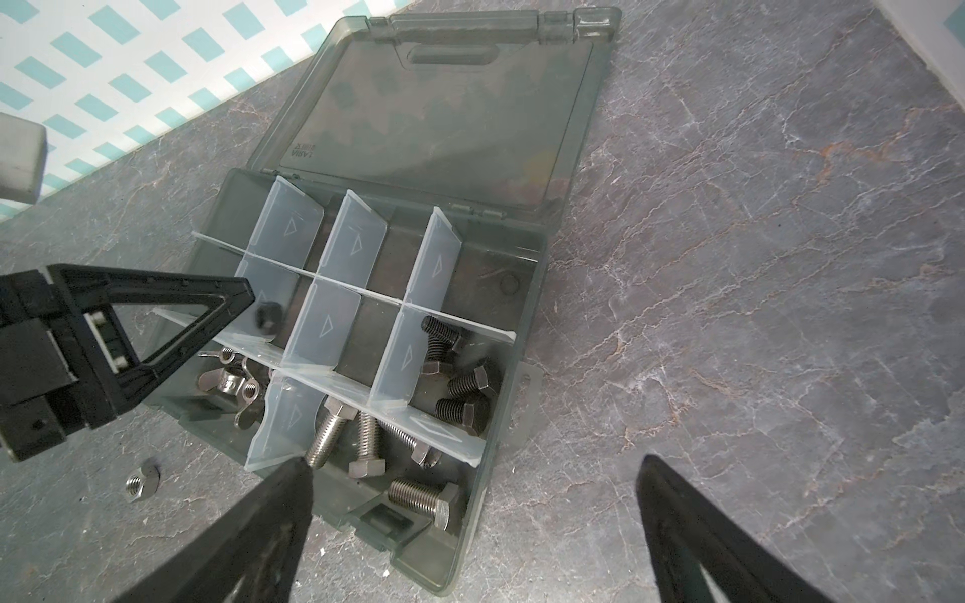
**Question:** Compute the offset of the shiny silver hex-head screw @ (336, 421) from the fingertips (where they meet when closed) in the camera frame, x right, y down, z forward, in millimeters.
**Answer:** (-98, 40, 151)

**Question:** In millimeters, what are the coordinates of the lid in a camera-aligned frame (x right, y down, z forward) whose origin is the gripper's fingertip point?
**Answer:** (-33, -207, 223)

